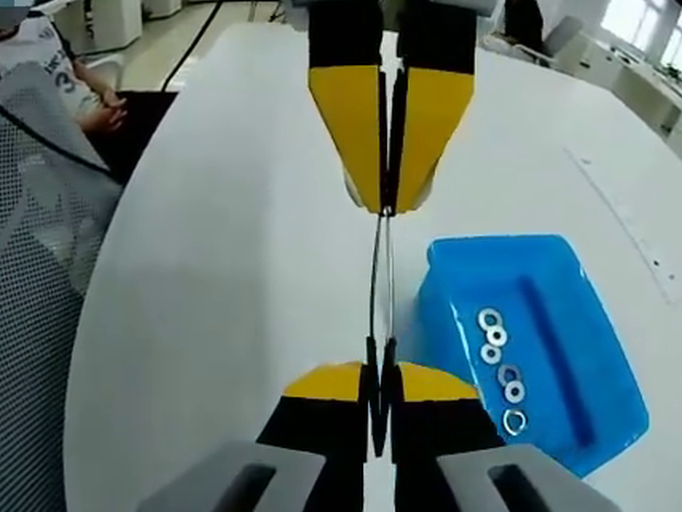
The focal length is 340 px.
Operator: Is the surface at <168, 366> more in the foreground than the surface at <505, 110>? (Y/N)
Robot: Y
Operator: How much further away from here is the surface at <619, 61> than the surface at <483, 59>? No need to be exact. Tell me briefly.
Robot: My estimate is 46 in.
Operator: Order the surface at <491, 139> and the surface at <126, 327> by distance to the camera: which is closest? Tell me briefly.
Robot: That's the surface at <126, 327>.
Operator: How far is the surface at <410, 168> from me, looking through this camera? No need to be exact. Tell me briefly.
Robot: I'd say 4 in.
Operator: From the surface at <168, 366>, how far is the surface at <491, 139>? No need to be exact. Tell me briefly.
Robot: ~17 in
